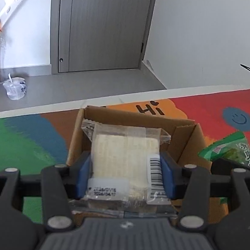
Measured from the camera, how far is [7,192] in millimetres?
76

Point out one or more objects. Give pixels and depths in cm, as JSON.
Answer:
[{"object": "cardboard box", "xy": [185, 134], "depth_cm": 30.3}]

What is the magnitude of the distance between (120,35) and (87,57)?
1.155 ft

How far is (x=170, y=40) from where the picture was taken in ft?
5.42

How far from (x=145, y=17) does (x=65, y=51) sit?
2.515 ft

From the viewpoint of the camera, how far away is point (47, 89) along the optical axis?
67.56 inches

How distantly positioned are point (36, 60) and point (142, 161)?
1863mm

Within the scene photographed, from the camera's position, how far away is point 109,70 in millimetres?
2074

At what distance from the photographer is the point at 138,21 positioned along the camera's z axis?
185.6 centimetres

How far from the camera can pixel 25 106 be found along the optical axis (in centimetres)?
152.1

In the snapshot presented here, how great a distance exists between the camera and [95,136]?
0.16 metres

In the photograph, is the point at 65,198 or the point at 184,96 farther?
the point at 184,96

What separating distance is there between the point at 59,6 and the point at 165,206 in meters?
1.77

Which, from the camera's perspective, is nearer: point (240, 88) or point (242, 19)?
point (240, 88)

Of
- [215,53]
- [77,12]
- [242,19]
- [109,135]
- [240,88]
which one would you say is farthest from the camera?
[77,12]

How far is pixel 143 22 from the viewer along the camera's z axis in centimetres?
188.1

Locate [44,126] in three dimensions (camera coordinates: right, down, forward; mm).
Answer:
(-146, 4, 392)

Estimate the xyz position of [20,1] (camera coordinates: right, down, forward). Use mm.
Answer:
(-735, -837, 1277)
